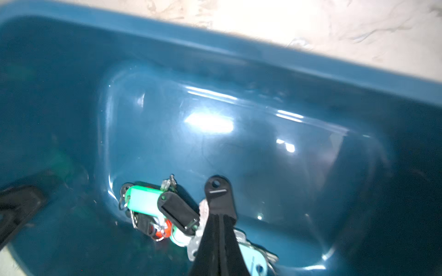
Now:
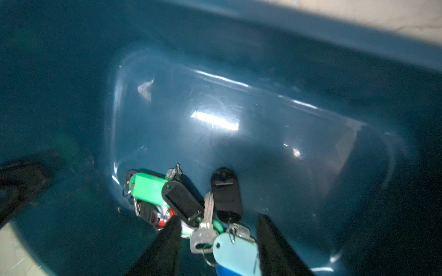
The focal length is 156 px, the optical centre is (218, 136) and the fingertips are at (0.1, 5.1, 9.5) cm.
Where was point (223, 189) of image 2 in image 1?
[217, 196]
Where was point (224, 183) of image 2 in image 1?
[217, 191]
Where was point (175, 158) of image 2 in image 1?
[169, 169]
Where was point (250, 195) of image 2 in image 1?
[244, 200]
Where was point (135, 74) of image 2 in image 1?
[125, 91]
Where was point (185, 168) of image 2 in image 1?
[179, 178]
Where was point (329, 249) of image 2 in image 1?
[321, 247]
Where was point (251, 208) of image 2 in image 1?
[246, 213]
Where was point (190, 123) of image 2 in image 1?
[181, 135]
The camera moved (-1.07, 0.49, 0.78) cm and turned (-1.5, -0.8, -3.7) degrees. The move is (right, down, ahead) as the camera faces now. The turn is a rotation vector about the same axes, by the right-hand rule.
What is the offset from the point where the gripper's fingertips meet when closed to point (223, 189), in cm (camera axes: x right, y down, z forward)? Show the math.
Match in image 1: (217, 196)
Lens distortion: small
Corrected for the turn = (217, 196) rotated by (1.5, 0.8, 3.7) degrees = (215, 191)
Disparity in x = 215 - 223 = -8 px, too small to triangulate
Estimated depth ≈ 12.9 cm
Right of the camera ≈ 0.5 cm
Down from the camera ≈ 4.1 cm
From the fingertips = (right, down, depth) - fingertips = (0.5, 4.1, 12.9) - (0.1, 5.1, 9.5) = (0.4, -1.0, 3.4) cm
If I closed now, would that point be between the fingertips? no
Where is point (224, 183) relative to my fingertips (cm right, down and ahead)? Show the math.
Match in image 1: (217, 191)
Lens distortion: small
Corrected for the turn = (217, 191) rotated by (1.5, 0.8, 3.7) degrees = (216, 186)
Disparity in x = 216 - 224 = -8 px, too small to triangulate
Estimated depth ≈ 12.8 cm
Right of the camera ≈ 0.5 cm
Down from the camera ≈ 3.6 cm
From the fingertips = (right, down, depth) - fingertips = (0.5, 3.6, 12.8) - (0.1, 5.1, 9.5) = (0.4, -1.5, 3.3) cm
If I closed now, would that point be between the fingertips? no
